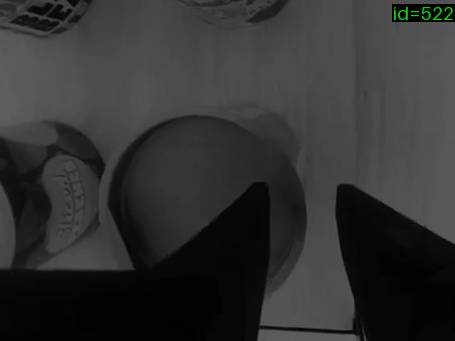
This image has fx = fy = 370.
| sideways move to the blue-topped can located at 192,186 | Left by 3.8 centimeters |
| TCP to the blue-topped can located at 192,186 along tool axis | 1.6 centimeters |
